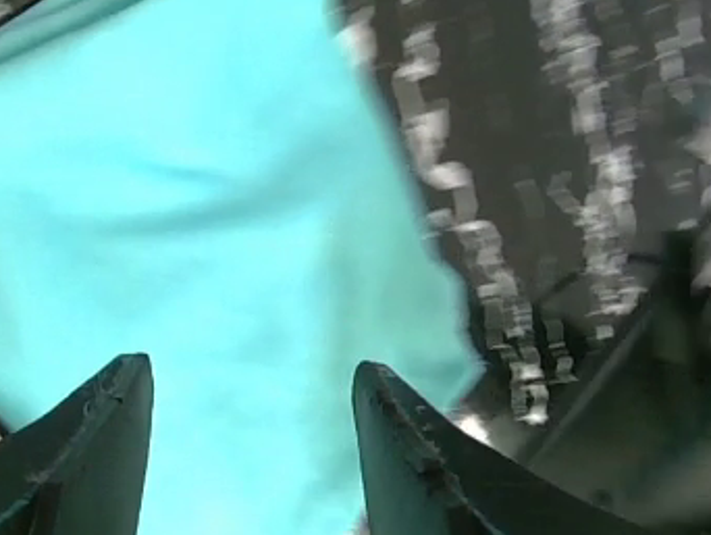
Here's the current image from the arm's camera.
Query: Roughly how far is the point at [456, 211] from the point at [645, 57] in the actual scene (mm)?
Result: 208
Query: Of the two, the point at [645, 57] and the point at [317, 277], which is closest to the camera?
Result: point at [317, 277]
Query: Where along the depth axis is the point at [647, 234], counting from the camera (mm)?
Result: 563
